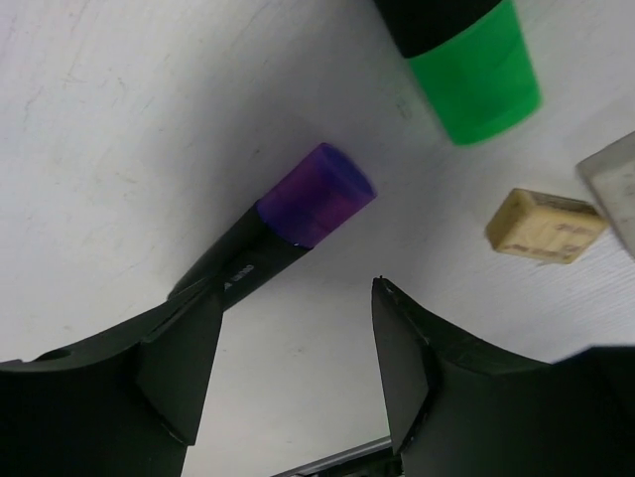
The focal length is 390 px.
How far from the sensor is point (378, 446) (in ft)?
1.055

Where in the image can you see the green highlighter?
(466, 60)

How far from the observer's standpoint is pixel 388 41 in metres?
0.105

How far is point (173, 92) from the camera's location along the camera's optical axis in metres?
0.116

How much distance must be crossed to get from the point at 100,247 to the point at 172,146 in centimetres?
6.3

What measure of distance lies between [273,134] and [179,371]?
76 mm

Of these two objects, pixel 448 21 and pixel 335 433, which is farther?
pixel 335 433

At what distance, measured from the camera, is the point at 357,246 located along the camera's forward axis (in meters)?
0.159

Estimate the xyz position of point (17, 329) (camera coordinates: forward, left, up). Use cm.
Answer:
(20.5, 15.5, -4.6)

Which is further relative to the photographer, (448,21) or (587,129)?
(587,129)

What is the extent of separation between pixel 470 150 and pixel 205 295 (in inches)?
3.90

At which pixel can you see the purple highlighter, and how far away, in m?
[299,213], 0.128 m

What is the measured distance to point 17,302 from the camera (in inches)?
7.39

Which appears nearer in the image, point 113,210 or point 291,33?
point 291,33

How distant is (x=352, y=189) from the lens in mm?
123

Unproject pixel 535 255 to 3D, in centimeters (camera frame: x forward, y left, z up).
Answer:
(14.4, -8.4, -0.5)

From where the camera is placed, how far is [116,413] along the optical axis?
70 millimetres

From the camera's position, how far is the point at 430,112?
0.393 feet

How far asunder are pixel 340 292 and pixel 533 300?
92 millimetres
